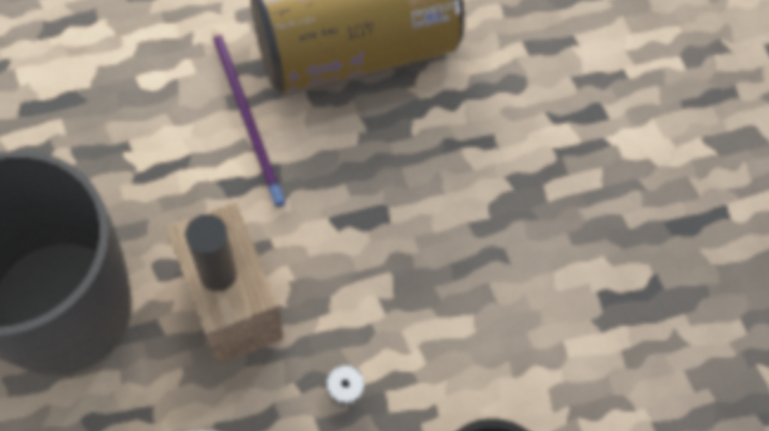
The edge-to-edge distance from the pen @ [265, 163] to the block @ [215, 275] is 2.9 cm.
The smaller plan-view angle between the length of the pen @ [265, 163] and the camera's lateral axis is 69°.
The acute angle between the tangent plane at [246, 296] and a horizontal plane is 1°.
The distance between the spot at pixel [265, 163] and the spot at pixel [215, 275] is 12.8 cm.
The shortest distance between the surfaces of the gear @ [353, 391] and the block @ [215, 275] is 3.6 cm.
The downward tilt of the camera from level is 64°.
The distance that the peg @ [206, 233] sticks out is 5.2 cm.
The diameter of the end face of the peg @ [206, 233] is 2.0 cm.
